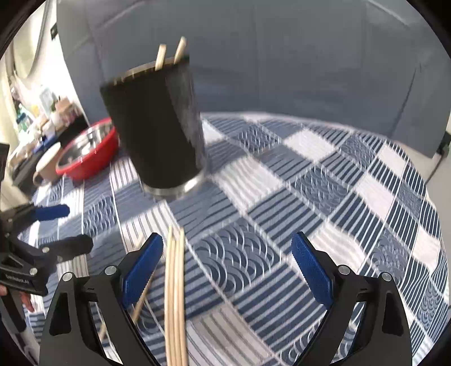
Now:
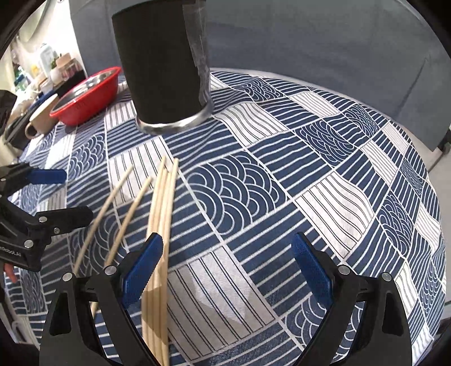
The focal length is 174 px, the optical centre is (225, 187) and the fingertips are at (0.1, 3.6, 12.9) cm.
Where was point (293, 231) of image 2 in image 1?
[285, 286]
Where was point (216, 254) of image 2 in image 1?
[223, 310]
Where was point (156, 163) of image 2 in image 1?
[165, 232]
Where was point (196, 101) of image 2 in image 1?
[194, 168]
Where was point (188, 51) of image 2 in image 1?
[177, 125]
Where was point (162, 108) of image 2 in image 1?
[163, 174]
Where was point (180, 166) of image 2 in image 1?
[186, 236]
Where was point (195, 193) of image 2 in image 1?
[201, 261]
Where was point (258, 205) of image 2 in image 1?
[255, 268]
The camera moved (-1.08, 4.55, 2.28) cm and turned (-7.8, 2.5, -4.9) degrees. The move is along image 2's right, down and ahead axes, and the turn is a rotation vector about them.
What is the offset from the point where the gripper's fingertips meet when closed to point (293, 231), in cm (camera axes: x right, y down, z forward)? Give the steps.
In image 1: (285, 286)
Lens distortion: too large to triangulate
Estimated depth ≈ 13.4 cm
Right of the camera ≈ 5.7 cm
Down from the camera ≈ 3.6 cm
From the fingertips = (right, down, depth) − fingertips = (5.7, 3.6, 13.4) − (0.1, 3.6, 12.9) = (5.6, 0.0, 0.5) cm
Is that point where the fingertips would close? no
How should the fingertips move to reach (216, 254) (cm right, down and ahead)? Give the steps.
In image 1: (223, 310)
Lens distortion: too large to triangulate
Estimated depth ≈ 12.4 cm
Right of the camera ≈ -0.6 cm
Down from the camera ≈ 5.0 cm
From the fingertips = (right, down, depth) − fingertips = (-0.6, 5.0, 12.4) − (0.1, 3.6, 12.9) = (-0.7, 1.4, -0.5) cm
Is that point where the fingertips would close? maybe
